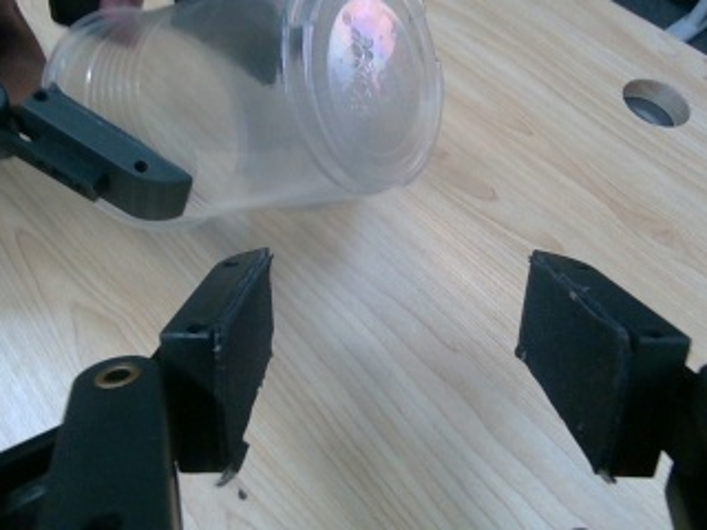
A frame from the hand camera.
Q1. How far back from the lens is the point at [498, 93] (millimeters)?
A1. Roughly 343 millimeters.

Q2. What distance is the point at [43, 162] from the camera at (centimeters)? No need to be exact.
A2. The camera is 12 centimeters from the point at [43, 162].

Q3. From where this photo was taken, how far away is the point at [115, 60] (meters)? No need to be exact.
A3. The point at [115, 60] sits about 0.12 meters away.

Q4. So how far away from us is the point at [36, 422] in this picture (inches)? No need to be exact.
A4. Depth: 8 inches.

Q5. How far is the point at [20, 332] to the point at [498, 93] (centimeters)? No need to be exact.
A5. About 33 centimeters, straight-line.

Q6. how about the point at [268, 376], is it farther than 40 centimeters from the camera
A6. no

